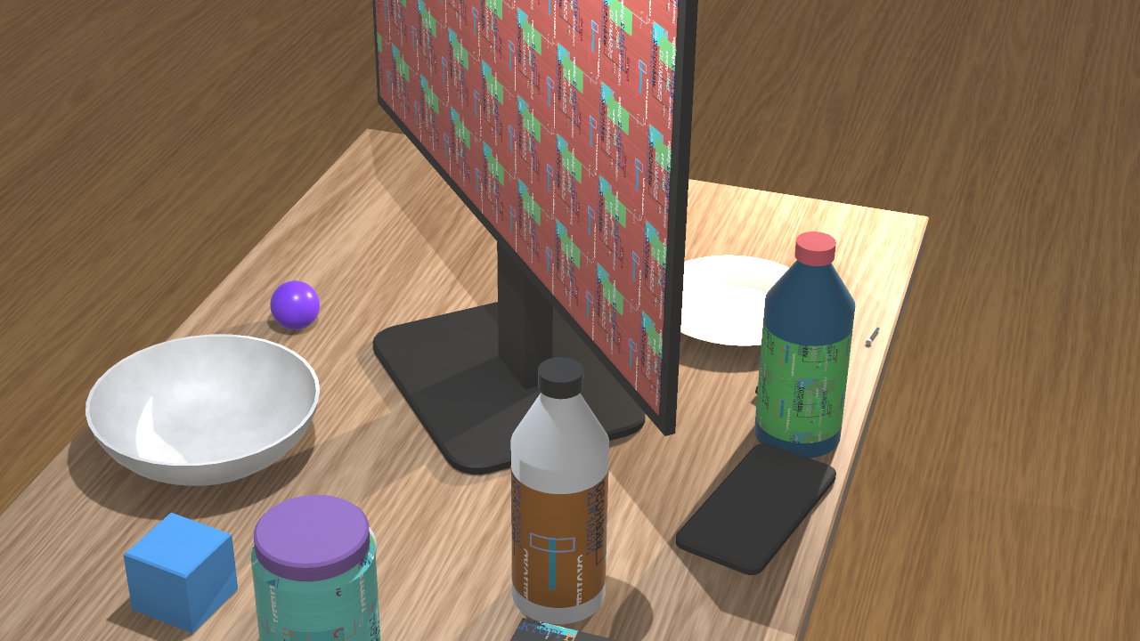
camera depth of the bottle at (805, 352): 1.4 m
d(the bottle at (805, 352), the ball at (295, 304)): 0.5 m
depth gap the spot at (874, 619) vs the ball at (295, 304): 1.1 m
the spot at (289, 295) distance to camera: 1.5 m
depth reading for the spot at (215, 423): 1.4 m
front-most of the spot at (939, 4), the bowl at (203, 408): the bowl at (203, 408)
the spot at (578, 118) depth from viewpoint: 1.2 m
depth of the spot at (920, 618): 2.6 m
